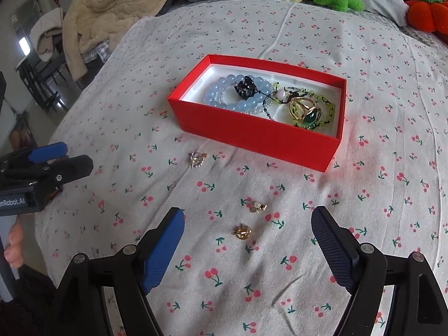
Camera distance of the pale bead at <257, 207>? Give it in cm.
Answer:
roughly 17.5 centimetres
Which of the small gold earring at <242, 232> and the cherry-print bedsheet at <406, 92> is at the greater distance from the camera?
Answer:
the cherry-print bedsheet
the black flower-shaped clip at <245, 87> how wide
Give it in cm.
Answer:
roughly 2.1 centimetres
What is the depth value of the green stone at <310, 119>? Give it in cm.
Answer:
roughly 17.5 centimetres
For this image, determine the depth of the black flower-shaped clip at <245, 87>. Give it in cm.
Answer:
roughly 19.9 centimetres
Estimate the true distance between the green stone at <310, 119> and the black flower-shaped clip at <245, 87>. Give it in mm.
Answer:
roughly 75 millimetres
